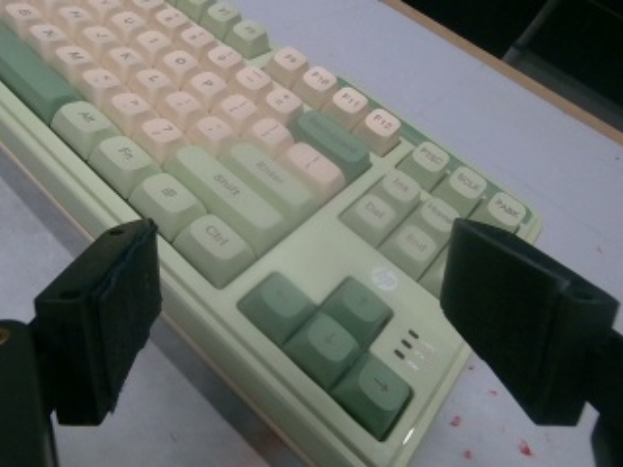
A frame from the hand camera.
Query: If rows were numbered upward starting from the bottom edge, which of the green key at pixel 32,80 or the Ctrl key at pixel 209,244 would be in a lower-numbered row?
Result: the Ctrl key
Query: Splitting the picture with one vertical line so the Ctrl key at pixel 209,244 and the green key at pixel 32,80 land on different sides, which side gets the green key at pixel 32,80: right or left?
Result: left
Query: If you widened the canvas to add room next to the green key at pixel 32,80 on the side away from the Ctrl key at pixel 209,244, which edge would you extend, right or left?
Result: left
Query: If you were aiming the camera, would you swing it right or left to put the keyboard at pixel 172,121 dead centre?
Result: left
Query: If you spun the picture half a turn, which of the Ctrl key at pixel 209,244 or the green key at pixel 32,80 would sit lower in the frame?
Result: the green key
